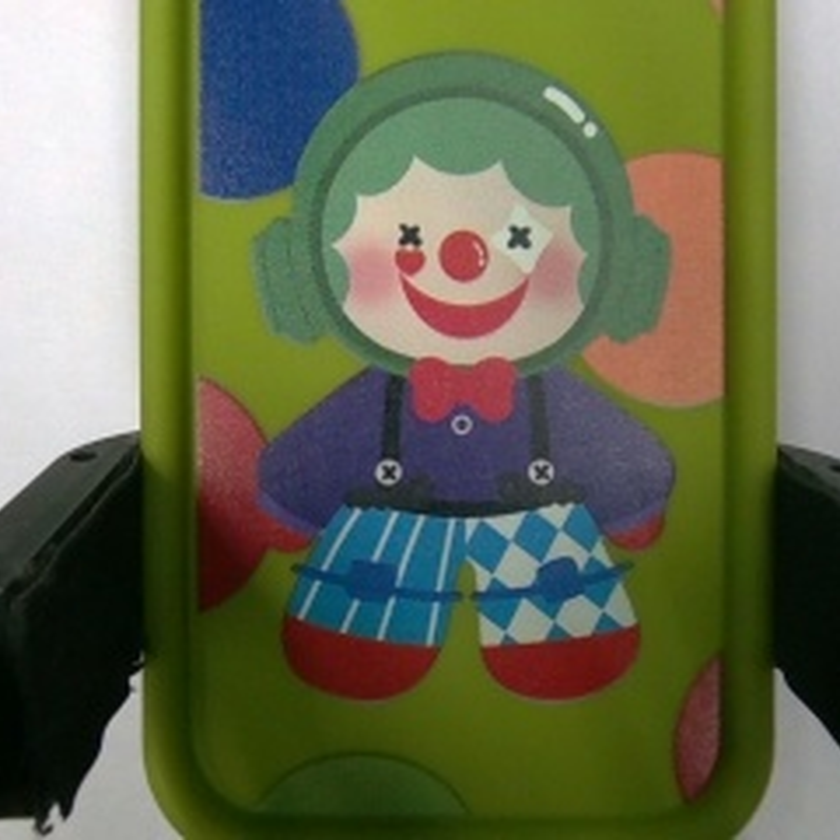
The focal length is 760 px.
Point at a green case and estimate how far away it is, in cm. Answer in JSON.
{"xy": [460, 316], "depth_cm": 8.3}
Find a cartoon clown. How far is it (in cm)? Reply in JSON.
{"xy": [463, 253], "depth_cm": 8.3}
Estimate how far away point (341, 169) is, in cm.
8.2
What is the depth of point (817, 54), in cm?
12.2
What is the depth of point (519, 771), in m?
0.084
